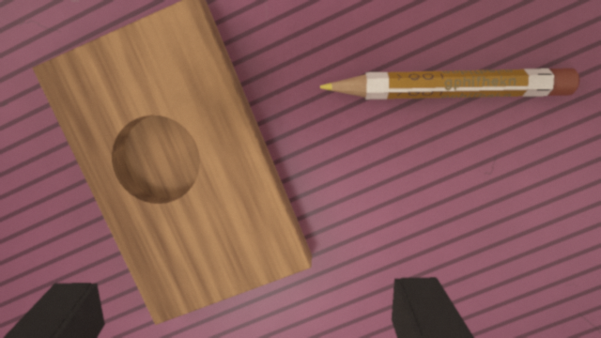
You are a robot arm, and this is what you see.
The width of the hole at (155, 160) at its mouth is 3 centimeters.
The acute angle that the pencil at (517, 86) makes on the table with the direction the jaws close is 0°.
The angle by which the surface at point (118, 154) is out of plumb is 0°.
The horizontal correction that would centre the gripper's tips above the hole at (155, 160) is 5 centimeters.
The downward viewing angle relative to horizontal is 81°.
